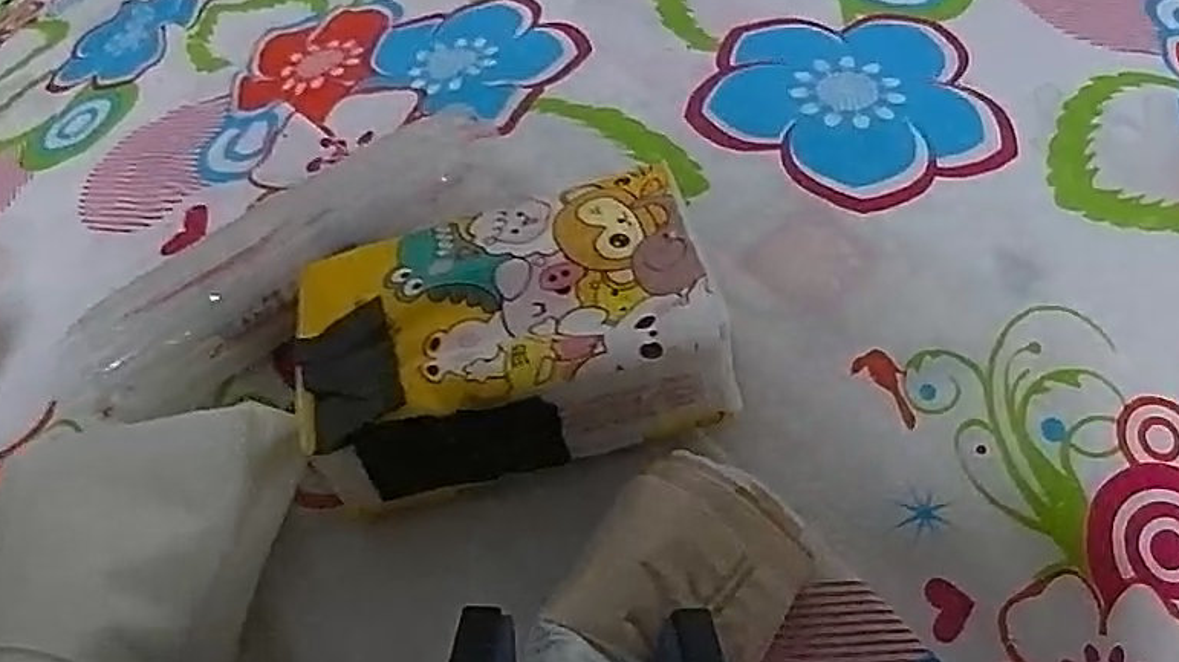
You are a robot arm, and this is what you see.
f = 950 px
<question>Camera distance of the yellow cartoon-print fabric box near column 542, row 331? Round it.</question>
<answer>0.16 meters.</answer>
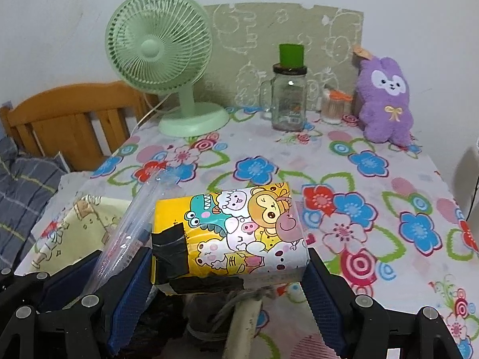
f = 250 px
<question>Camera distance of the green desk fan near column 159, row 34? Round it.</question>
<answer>0.36 meters.</answer>
